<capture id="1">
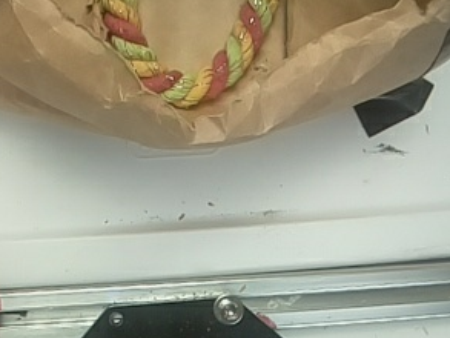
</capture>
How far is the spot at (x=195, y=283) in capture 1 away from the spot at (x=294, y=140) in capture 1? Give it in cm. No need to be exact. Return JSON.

{"answer_cm": 9}

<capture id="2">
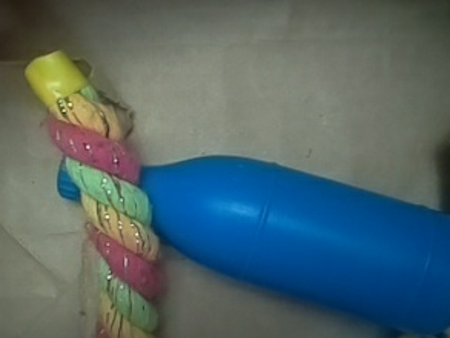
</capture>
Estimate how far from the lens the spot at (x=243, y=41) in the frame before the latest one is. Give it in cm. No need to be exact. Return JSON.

{"answer_cm": 27}

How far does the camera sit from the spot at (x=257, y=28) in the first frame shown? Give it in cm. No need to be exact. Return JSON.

{"answer_cm": 27}

